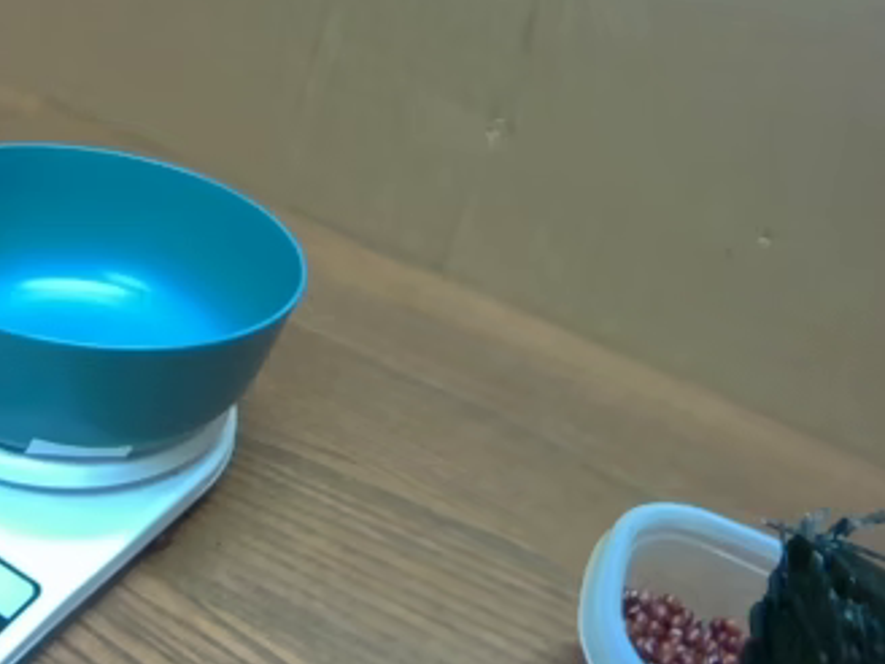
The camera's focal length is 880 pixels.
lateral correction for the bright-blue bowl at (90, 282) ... Left.
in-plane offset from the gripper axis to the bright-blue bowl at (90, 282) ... Left by 0.124 metres, then down by 0.112 metres.
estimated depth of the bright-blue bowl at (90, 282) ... 0.413 metres.
